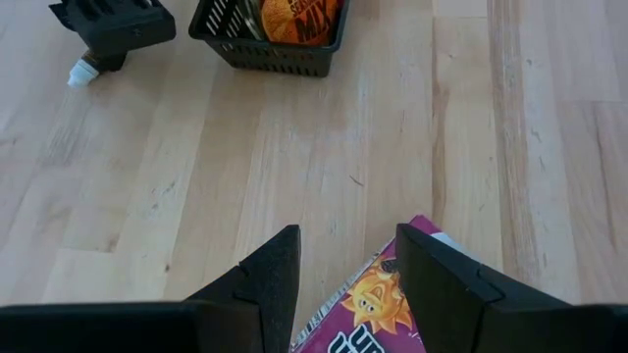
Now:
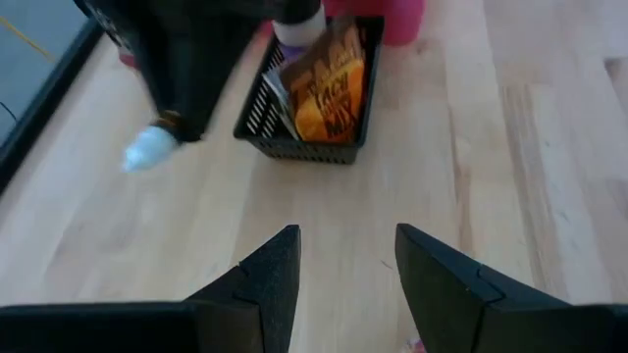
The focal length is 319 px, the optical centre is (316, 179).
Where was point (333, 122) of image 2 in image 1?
[305, 21]
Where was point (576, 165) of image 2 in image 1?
[555, 85]
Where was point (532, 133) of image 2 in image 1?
[516, 51]
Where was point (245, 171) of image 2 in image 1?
[206, 82]
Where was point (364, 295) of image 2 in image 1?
[333, 213]
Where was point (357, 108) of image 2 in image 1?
[333, 9]
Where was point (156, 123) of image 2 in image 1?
moved
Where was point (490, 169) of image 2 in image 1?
[469, 87]
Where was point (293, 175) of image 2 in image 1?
[260, 88]
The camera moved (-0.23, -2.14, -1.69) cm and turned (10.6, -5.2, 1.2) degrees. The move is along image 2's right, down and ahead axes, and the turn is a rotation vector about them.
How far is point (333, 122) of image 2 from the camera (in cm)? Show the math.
Same point in image 1: (305, 21)
Lens distortion: small
With the camera's turn undone = (305, 21) rotated by (-10.6, 5.2, -1.2) degrees = (331, 89)
Parallax in y = 89 - 122 = -33 px
Pixels from centre = 89 - 179 = -90 px
Depth = (focal length * move down - pixels from centre * move ahead) / parallax = (319 * (-2.14) - (-90) * (-1.69)) / (-33) = (-682.66 - 152.1) / (-33) = -834.76 / (-33) = 25.3 cm
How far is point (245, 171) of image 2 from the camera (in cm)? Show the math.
Same point in image 1: (206, 82)
Lens distortion: small
With the camera's turn undone = (206, 82) rotated by (-10.6, 5.2, -1.2) degrees = (240, 147)
Parallax in y = 147 - 171 = -24 px
Pixels from centre = 147 - 179 = -32 px
Depth = (focal length * move down - pixels from centre * move ahead) / parallax = (319 * (-2.14) - (-32) * (-1.69)) / (-24) = (-682.66 - 54.08) / (-24) = -736.74 / (-24) = 30.7 cm
